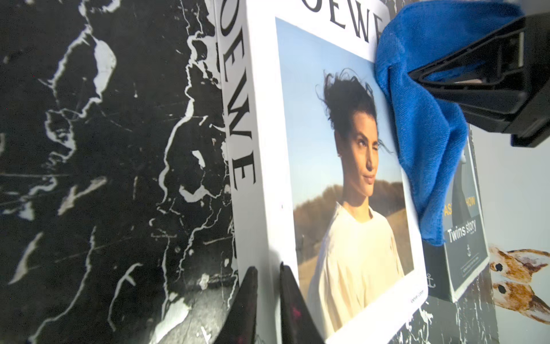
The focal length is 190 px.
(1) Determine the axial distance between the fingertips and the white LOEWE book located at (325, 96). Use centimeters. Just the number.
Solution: 8.3
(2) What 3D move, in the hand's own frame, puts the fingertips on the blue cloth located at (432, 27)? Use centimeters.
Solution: right 14.7, up 11.6 and forward 14.6
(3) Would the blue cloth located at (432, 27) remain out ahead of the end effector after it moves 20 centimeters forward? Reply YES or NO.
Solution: NO.
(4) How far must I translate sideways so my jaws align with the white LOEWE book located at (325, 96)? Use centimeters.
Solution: right 3.9
